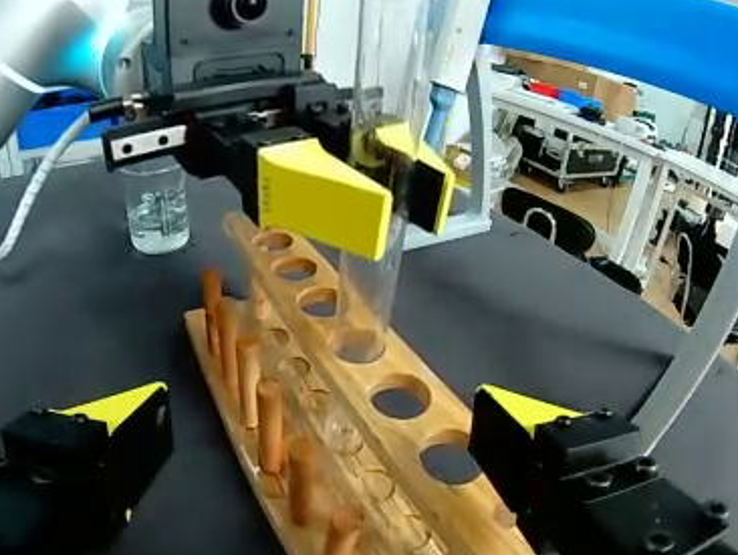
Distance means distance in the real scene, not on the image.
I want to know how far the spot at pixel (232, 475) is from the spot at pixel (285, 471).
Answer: About 0.033 m.
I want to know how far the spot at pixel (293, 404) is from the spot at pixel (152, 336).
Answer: About 0.123 m.
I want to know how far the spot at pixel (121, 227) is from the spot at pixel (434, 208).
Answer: About 0.380 m.
